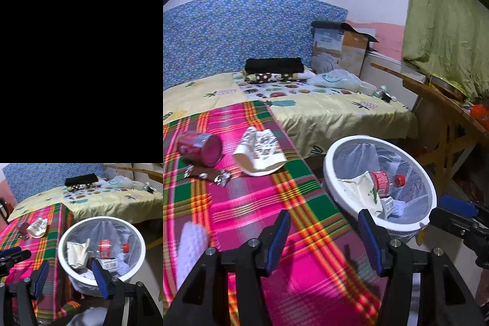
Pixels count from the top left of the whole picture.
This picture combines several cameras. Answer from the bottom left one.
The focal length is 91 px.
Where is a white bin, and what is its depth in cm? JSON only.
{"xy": [141, 244], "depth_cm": 17.5}
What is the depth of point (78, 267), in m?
0.214
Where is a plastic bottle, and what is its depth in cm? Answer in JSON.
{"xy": [109, 250], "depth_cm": 24.1}
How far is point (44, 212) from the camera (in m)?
0.480
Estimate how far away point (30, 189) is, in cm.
127.5
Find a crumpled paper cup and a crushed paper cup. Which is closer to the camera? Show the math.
Crumpled paper cup: at (77, 255), depth ≈ 25.1 cm
Crushed paper cup: at (38, 228), depth ≈ 33.1 cm
Comparison: 25.1 < 33.1
Closer to the camera: crumpled paper cup
